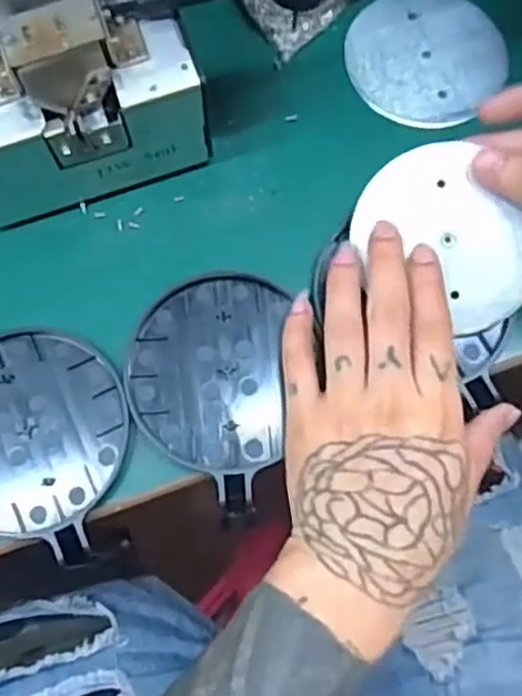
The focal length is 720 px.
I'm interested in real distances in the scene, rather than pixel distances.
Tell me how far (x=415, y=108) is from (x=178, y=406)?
0.216 meters

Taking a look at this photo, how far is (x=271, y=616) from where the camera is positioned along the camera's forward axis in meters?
0.302

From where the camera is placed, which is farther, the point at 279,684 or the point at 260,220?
the point at 260,220

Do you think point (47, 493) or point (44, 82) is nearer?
point (44, 82)

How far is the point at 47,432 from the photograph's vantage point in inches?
14.14

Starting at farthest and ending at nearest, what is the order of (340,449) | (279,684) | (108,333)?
(108,333) > (340,449) > (279,684)

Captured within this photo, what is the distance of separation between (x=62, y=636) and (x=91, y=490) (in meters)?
0.208

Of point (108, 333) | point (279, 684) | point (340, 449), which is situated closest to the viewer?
point (279, 684)

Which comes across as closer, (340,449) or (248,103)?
(340,449)

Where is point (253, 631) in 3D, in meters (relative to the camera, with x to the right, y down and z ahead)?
(-0.003, 0.113, 0.302)

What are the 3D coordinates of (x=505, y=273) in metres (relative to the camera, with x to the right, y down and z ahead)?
(0.121, -0.037, 0.359)

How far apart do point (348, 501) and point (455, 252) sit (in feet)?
0.447

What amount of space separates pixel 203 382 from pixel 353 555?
11.2 centimetres

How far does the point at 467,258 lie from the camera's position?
0.361 metres

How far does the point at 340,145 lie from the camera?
40.2cm

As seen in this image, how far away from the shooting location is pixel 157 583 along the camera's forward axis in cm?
60.0

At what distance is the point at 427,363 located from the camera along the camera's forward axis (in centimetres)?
32.9

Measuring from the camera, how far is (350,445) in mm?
321

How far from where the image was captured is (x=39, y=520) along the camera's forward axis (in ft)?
1.149

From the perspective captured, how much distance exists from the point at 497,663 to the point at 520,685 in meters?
0.016

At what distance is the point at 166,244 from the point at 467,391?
6.73 inches

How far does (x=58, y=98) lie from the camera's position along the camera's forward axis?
12.22 inches

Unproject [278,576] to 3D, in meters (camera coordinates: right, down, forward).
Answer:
(0.007, 0.095, 0.312)
